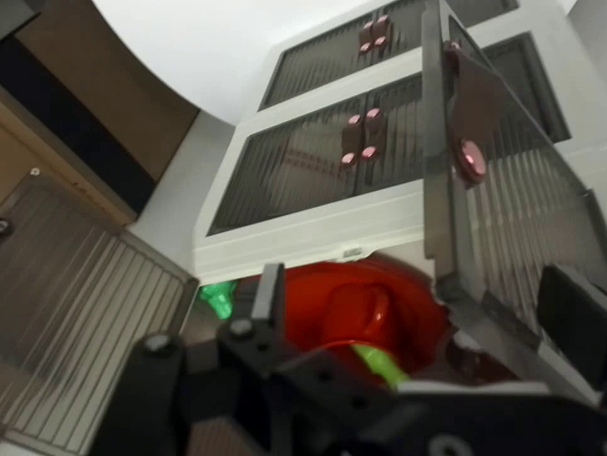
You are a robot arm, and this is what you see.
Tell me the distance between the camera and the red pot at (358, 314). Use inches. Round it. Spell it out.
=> Twenty inches
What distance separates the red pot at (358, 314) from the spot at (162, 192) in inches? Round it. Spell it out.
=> Forty-nine inches
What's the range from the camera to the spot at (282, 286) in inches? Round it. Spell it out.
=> Six inches
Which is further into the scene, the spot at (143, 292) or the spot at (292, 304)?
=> The spot at (292, 304)
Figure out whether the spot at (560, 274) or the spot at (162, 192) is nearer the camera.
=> The spot at (560, 274)
